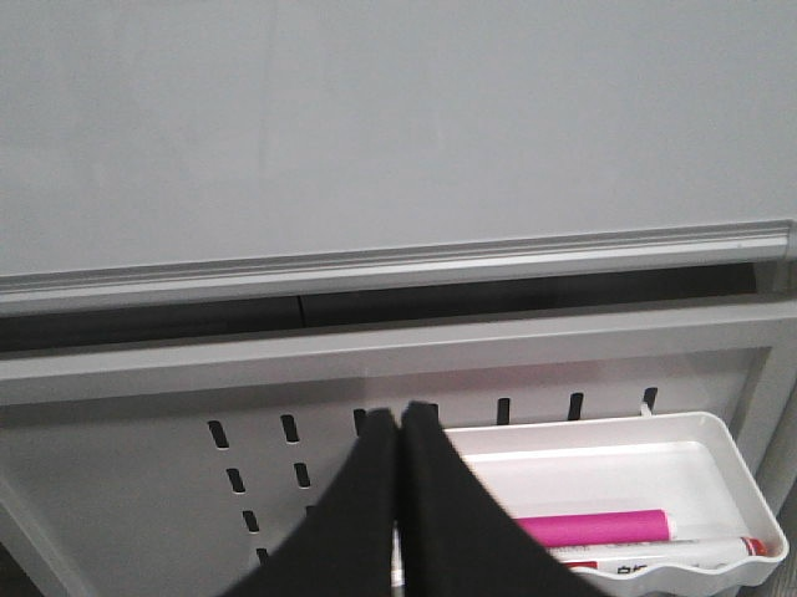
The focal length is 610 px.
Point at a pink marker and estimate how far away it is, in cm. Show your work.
Pixel: (597, 525)
Edge pixels: (592, 514), (594, 543)
Size in the image = sqrt((594 - 592)^2 + (543 - 514)^2) = 29 px
True size ≈ 1.4 cm
Depth = focal length * true size / size in the image = 610 * 1.4 / 29 = 29.4 cm
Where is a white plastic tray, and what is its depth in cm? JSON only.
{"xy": [734, 467], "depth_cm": 32.4}
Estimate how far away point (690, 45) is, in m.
0.22
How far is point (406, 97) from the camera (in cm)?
23.0
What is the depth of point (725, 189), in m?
0.26
